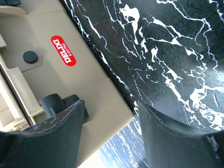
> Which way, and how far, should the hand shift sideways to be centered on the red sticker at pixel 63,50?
Left: 103mm
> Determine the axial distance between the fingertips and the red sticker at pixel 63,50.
159mm
